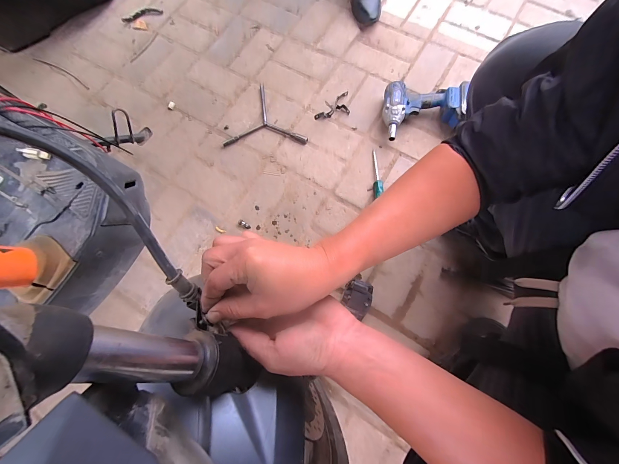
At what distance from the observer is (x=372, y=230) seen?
0.857ft

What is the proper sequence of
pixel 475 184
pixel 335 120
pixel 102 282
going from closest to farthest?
pixel 475 184 < pixel 102 282 < pixel 335 120

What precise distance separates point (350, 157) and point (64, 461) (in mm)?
718

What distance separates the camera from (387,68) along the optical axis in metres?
0.814

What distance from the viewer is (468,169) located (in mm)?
269

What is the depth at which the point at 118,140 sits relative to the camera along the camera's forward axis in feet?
2.142

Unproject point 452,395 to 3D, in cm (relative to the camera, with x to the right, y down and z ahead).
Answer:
(11.7, 13.3, 21.9)

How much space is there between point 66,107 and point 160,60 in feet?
1.059

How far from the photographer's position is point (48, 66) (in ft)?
2.838

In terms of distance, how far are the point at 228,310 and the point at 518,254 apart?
0.406 metres

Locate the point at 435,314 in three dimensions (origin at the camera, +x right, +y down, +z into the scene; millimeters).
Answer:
(288, 188, 609)

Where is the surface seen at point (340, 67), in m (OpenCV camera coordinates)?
(0.096, -0.510, 0.831)

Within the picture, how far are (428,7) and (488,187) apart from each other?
93.4cm

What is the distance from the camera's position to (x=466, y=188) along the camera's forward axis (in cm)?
27.1

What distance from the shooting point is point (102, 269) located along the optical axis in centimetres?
36.6

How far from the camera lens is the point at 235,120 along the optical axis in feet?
2.563

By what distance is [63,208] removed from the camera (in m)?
0.359

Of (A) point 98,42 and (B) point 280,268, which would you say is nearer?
(B) point 280,268

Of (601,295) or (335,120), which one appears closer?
(601,295)

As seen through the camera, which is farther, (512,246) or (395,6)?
(395,6)

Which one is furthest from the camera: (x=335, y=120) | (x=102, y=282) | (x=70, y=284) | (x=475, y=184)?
(x=335, y=120)

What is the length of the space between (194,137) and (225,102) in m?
0.146

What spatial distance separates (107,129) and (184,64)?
0.310 meters
